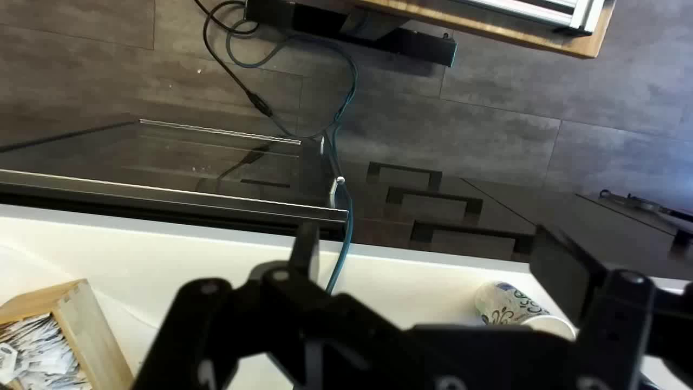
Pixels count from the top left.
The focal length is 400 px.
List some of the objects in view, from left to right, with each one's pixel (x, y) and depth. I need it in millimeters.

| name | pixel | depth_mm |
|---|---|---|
| wooden box | [76, 310] | 465 |
| white patterned mug | [497, 303] | 502 |

